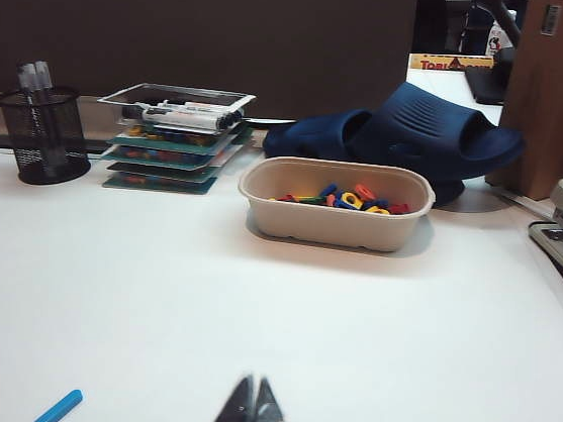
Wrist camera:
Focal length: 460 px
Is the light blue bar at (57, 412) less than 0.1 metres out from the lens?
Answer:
No
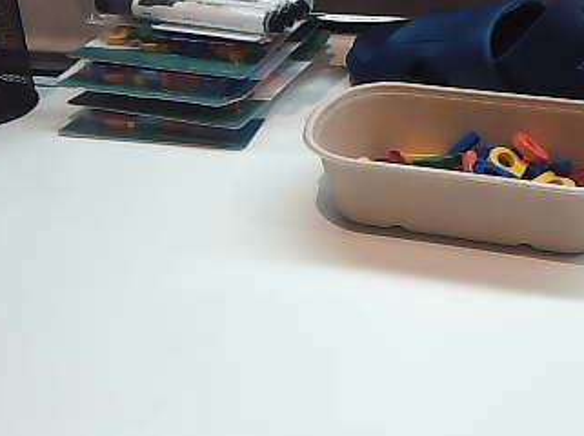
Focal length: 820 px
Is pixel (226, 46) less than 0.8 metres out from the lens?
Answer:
Yes
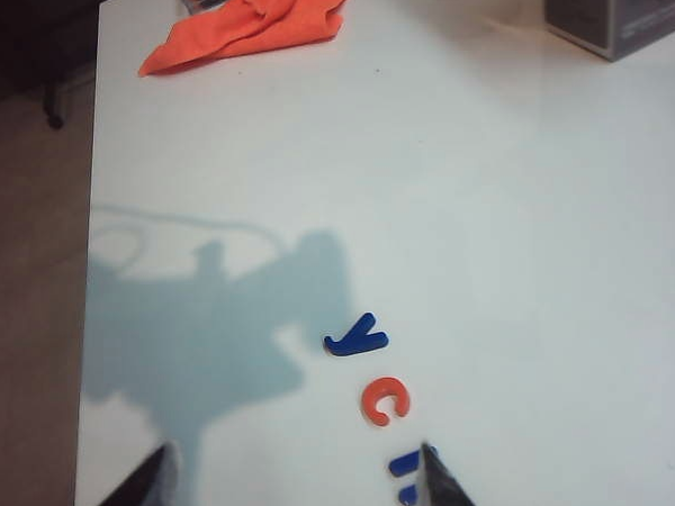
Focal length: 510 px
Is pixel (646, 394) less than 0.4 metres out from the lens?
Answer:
Yes
